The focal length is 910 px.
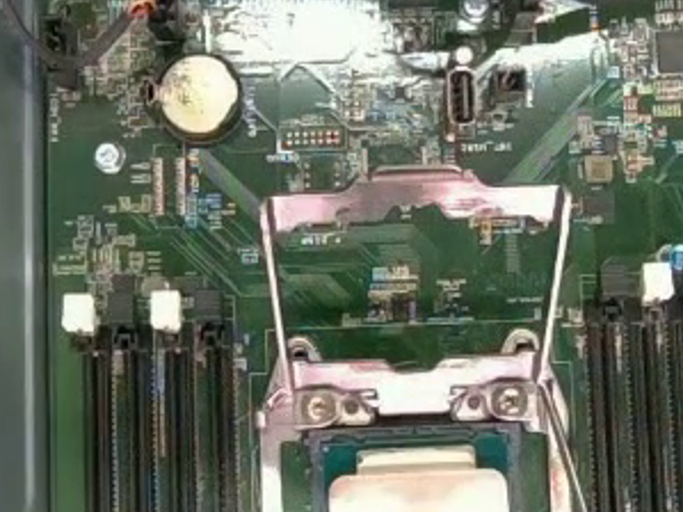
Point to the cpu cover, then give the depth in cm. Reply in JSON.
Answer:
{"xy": [414, 186], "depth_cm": 22.5}

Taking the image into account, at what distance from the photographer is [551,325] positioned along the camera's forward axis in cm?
22.4

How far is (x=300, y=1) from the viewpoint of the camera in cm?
23.5

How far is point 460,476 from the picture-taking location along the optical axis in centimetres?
21.5

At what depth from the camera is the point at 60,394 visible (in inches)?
8.87

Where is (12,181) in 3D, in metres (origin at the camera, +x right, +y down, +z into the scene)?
(-0.078, -0.018, 0.218)

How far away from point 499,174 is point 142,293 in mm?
92

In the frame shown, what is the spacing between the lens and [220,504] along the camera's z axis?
0.222m

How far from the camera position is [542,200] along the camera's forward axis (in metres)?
0.225

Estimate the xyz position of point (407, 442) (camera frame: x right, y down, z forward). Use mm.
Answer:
(16, 45, 218)

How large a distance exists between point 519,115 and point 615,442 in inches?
3.35

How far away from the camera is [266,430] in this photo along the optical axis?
8.77 inches

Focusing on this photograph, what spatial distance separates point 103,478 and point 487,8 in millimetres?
153

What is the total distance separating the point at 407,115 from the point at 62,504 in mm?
129

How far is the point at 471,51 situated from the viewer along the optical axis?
0.232m
